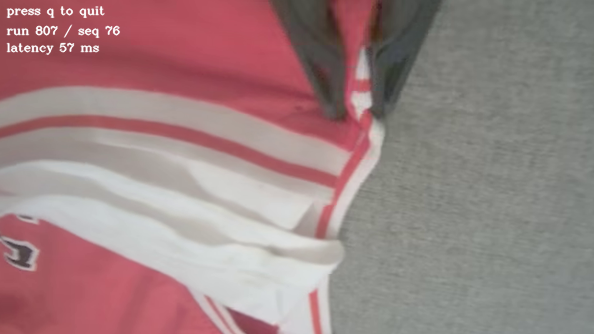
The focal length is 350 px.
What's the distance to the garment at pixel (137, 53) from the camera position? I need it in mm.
109
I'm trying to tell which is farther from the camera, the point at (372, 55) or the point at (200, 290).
point at (200, 290)
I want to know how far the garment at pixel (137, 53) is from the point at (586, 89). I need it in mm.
123
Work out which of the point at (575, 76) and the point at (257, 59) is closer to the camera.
point at (575, 76)
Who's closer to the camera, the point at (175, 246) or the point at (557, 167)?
point at (557, 167)
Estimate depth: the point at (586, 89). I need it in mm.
75
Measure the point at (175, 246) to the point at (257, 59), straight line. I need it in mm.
67
